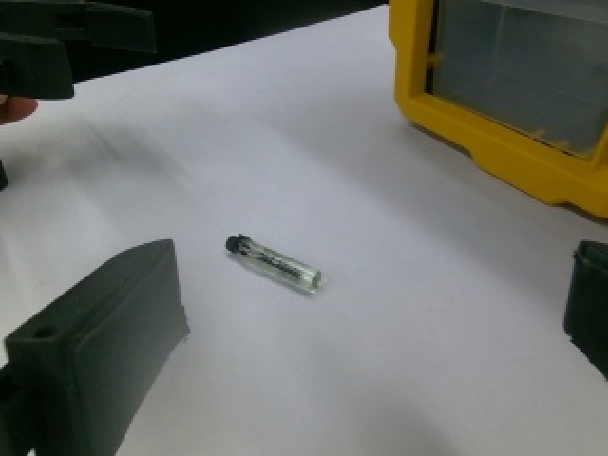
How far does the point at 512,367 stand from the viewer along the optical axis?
5.99 inches

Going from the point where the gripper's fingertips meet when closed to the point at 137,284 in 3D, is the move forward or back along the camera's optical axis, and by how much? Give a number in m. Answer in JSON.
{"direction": "back", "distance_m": 0.034}

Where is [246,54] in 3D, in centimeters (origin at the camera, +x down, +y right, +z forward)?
(-18.2, -6.0, 43.6)

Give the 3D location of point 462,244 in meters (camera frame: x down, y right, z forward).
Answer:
(0.008, 0.080, 0.203)

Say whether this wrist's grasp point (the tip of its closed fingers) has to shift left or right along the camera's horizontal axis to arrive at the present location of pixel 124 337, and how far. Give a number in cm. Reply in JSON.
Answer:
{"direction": "left", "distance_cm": 4.8}

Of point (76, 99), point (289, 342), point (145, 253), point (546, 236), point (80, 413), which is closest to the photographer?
point (80, 413)

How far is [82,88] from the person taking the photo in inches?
15.53

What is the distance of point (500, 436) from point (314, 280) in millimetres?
95

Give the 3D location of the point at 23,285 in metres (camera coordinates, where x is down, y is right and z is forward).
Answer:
(0.028, -0.136, 0.209)

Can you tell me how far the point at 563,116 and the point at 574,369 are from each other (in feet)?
0.425

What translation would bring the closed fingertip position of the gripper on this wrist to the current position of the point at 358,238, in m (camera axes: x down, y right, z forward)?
(-0.003, 0.012, 0.102)

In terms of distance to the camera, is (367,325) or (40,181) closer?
(367,325)

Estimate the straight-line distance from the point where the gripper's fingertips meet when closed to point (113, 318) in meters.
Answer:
0.064

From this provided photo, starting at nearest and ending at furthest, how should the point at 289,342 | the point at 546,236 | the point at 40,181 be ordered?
the point at 289,342 → the point at 546,236 → the point at 40,181

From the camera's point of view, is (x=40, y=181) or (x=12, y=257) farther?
(x=40, y=181)

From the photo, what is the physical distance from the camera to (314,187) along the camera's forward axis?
9.83 inches

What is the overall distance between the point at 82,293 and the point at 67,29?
9.20 inches

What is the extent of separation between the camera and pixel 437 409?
0.144 metres

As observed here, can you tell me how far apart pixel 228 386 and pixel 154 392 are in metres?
0.028

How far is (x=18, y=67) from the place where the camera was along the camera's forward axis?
0.175 meters

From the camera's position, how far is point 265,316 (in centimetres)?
18.2

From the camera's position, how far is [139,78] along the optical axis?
40.3cm

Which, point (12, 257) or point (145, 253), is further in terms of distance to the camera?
point (12, 257)

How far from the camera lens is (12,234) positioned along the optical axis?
0.789ft

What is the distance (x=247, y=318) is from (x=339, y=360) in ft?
0.148

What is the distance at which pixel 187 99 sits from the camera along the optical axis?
1.177 ft

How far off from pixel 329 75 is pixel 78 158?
217 millimetres
